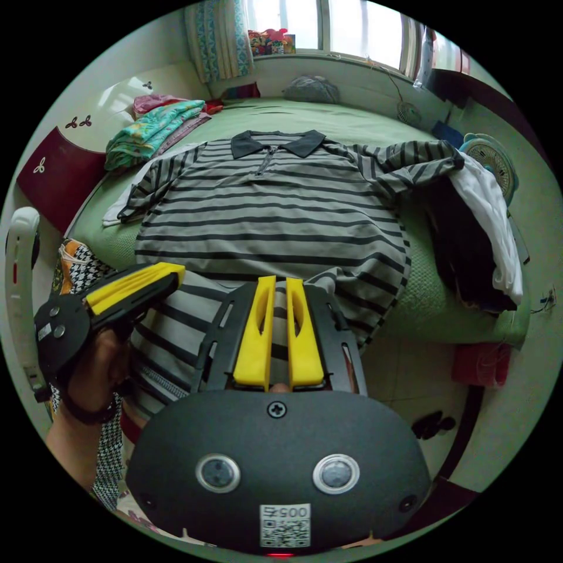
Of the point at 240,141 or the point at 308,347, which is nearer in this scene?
the point at 308,347

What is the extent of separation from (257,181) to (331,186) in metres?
0.154

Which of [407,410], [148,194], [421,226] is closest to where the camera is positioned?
[421,226]

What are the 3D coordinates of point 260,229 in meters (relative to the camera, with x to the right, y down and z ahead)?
(-0.036, -0.092, 0.259)

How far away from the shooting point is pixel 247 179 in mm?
301

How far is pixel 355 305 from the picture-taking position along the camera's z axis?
8.42 inches

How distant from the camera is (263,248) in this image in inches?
9.79

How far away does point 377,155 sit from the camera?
0.966ft

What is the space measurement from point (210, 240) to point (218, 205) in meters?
0.085

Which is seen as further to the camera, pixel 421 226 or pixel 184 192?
pixel 184 192

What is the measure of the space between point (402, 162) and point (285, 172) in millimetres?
274

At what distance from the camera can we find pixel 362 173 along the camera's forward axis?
287 millimetres

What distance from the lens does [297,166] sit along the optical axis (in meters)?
0.304

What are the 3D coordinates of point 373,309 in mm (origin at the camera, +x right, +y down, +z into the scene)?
(132, 35, 215)

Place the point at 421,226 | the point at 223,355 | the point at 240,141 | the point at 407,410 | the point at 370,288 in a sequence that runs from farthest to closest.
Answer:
1. the point at 407,410
2. the point at 240,141
3. the point at 421,226
4. the point at 370,288
5. the point at 223,355

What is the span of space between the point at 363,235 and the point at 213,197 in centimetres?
30.3

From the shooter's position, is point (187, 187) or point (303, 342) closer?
point (303, 342)

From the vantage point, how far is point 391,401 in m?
0.533

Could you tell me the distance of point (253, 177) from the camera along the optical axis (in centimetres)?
29.9

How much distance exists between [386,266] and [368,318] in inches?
3.12

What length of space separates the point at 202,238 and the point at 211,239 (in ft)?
0.078

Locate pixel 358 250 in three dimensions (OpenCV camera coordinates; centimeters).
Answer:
(11.0, -5.1, 22.3)

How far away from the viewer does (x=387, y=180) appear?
0.240 m
